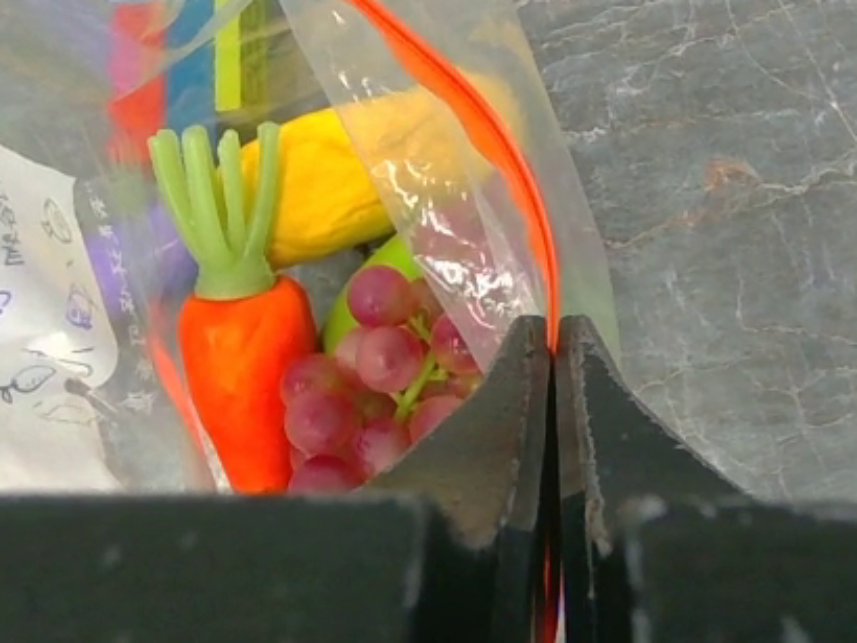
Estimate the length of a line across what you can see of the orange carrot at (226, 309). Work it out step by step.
True size ≈ 3.8 cm
Opposite edges: (180, 317), (306, 296)
Size in the image = √((306 - 180)² + (317 - 296)²) = 128 px
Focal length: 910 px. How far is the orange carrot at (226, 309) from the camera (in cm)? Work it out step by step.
Distance from the camera = focal length · true size / size in the image = 910 · 3.8 / 128 = 27.0 cm
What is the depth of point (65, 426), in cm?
32.3
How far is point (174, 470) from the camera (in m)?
0.328
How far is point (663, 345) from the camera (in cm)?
34.6
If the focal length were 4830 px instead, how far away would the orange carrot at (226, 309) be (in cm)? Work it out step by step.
Distance from the camera = focal length · true size / size in the image = 4830 · 3.8 / 128 = 143.4 cm
